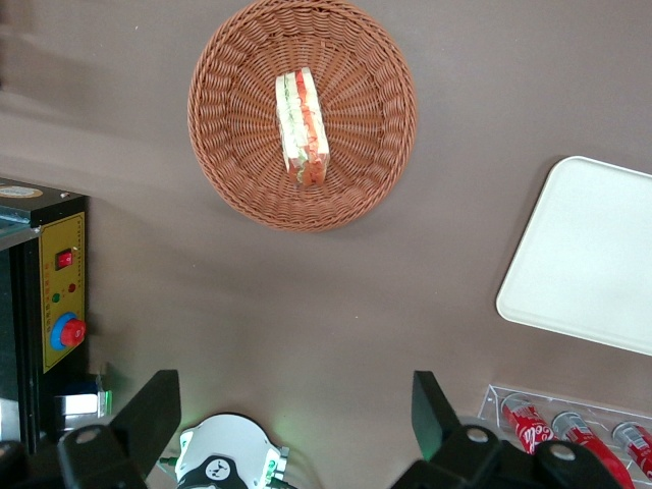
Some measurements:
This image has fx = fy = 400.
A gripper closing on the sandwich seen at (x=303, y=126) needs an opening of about 5.1 centimeters.
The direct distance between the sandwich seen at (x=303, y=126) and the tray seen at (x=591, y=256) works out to 47.7 centimeters.
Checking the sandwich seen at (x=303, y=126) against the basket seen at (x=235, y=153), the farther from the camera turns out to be the basket.
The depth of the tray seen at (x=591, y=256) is 59.7 centimeters.
